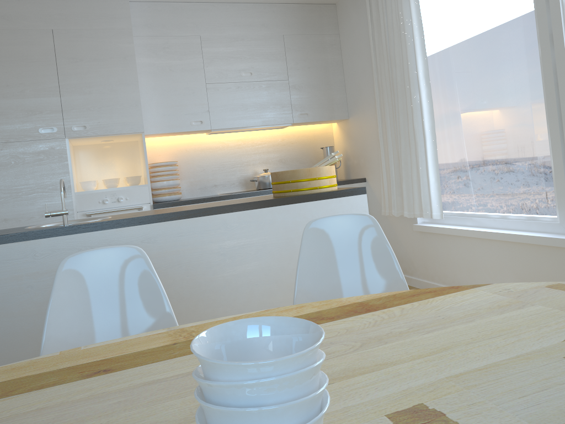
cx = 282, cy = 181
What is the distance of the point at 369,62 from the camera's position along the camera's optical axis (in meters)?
4.41

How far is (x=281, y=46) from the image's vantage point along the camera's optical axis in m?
4.66

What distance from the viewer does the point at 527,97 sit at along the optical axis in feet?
9.69

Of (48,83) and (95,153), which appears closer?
(48,83)

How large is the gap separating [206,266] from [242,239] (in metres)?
0.22

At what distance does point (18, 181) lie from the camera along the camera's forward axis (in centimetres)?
369

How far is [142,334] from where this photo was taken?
1.15m

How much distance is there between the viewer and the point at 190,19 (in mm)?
4372

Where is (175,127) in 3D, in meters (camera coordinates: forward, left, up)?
(4.30, 0.95, 0.47)

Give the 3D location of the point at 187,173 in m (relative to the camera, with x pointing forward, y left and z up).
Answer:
(4.71, 0.92, 0.07)

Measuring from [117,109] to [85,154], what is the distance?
2.34 ft

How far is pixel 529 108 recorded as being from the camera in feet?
9.67

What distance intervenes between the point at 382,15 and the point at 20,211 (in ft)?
10.6

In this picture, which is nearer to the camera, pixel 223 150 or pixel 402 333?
pixel 402 333

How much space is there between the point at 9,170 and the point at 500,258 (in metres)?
3.56

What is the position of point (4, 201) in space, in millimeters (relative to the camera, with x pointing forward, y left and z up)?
(3658, 2081, -150)

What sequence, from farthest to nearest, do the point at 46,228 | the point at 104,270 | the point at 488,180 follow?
the point at 488,180, the point at 46,228, the point at 104,270

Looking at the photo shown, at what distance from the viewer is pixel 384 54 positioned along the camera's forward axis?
13.3ft

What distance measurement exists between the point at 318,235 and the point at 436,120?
2.38 metres

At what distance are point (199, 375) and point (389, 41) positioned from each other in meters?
3.75

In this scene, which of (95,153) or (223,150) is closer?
(95,153)

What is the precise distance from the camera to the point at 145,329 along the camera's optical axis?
60.0 inches

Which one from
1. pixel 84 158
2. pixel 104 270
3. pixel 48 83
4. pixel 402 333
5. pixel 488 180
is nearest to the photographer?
pixel 402 333
